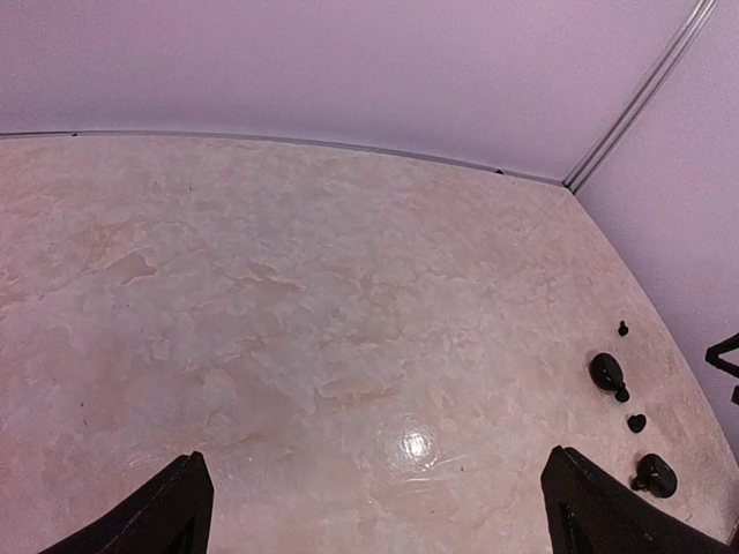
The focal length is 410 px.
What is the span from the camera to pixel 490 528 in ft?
0.868

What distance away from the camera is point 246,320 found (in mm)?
306

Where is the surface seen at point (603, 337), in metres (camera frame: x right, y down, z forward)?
(0.312, 0.080, 0.483)

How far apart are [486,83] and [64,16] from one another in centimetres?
56.3

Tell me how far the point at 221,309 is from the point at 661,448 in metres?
0.527

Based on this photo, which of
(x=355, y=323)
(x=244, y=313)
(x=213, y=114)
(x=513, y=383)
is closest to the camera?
(x=244, y=313)

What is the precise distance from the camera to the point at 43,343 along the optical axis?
22.2 cm

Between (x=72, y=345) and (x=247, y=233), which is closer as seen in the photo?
(x=72, y=345)

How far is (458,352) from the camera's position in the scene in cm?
36.8

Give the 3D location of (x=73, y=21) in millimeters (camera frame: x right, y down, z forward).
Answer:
(-309, -267, 284)

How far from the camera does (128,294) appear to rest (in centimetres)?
27.5

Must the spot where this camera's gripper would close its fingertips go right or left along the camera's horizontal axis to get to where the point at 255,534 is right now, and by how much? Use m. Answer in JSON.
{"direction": "left", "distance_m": 0.072}

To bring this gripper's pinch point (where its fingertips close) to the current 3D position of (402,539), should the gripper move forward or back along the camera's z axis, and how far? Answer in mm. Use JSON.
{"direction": "forward", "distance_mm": 145}

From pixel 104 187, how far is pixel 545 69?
63.0 cm

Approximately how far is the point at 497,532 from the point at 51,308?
1.245 ft

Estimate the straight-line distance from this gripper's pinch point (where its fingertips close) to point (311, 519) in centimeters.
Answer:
17.4

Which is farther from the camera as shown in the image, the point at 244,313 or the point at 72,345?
the point at 244,313

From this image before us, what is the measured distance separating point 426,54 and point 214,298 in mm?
408

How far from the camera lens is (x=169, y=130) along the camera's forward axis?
1.455ft

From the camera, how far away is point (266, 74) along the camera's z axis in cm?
43.4

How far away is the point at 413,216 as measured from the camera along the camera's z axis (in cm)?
47.7

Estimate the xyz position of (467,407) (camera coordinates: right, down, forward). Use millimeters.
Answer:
(83, 111, 332)

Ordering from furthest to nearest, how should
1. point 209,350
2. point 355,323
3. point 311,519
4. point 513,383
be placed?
point 513,383, point 355,323, point 209,350, point 311,519

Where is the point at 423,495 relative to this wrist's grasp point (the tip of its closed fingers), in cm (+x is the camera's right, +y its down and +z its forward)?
(3.7, 10.7, 17.2)

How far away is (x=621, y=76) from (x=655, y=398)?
0.576 metres

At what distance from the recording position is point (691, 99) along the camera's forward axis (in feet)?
1.848
